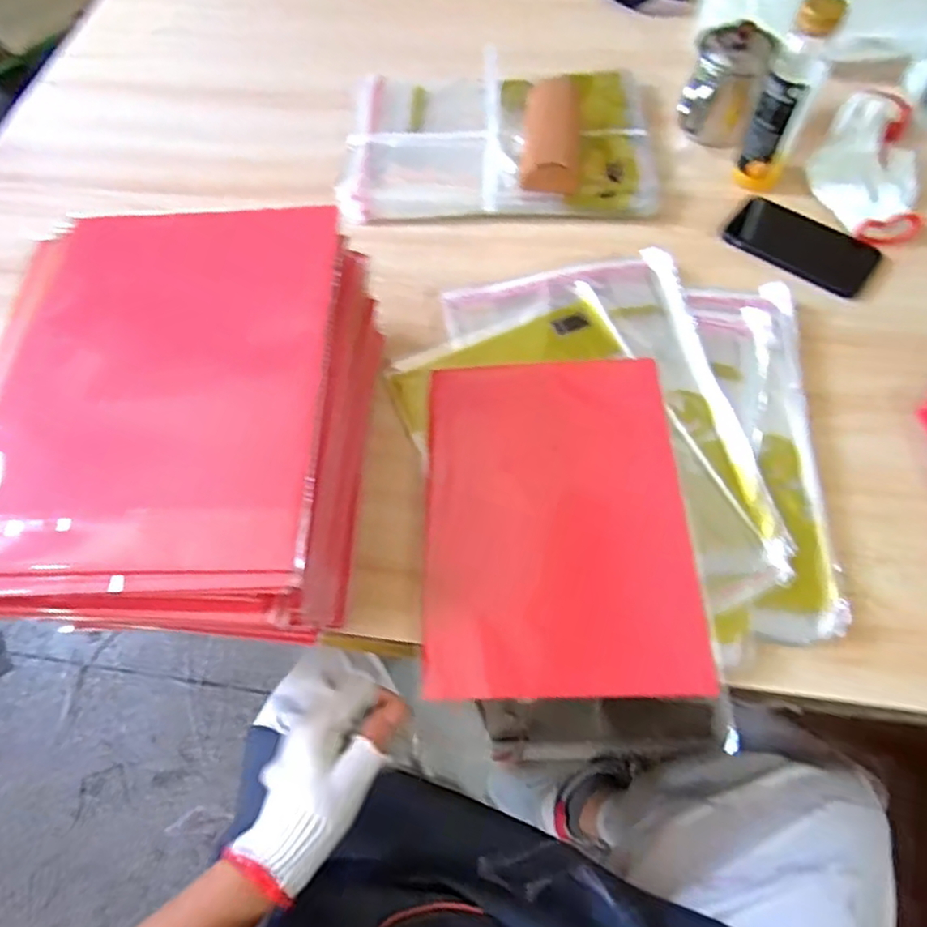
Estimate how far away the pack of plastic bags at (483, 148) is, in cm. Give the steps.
Opposite edges: (346, 144), (652, 138)
Actual span ≈ 35.1 cm
Span in the image = √((652 − 346)² + (144 − 138)²) = 306 px
Focal length ≈ 640 px
Distance from the camera = focal length × actual span / span in the image = 640 × 35.1 / 306 = 73.4 cm
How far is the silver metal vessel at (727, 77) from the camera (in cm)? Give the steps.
Opposite edges: (749, 21), (699, 144)
Actual span ≈ 14.9 cm
Span in the image = √((749 − 699)² + (144 − 21)²) = 133 px
Distance from the camera = focal length × actual span / span in the image = 640 × 14.9 / 133 = 71.7 cm
